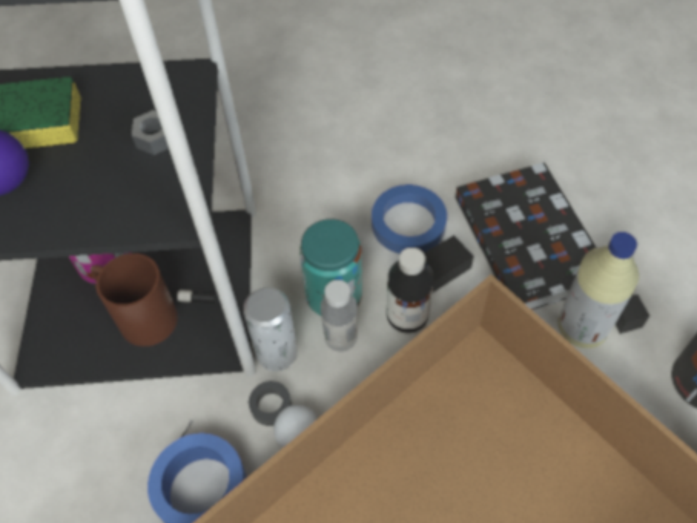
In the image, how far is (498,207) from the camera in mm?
1098

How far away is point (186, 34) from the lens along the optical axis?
1349 mm

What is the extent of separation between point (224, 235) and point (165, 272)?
98 millimetres

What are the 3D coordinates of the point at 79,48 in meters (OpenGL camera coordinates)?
(-0.470, 0.373, -1.336)

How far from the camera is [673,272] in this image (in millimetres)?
1065

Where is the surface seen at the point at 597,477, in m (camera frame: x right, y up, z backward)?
(0.299, -0.259, -0.914)

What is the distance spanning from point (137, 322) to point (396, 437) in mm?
350

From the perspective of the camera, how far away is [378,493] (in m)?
0.913

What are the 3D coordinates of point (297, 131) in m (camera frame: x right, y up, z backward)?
(-0.083, 0.210, -1.222)

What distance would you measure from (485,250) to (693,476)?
39.4 cm

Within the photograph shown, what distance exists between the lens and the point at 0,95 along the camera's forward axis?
2.647 ft

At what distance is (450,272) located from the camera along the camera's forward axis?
3.414 ft

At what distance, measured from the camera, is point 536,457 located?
0.929 meters

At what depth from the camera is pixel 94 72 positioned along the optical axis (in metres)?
0.866

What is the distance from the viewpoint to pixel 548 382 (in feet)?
3.168
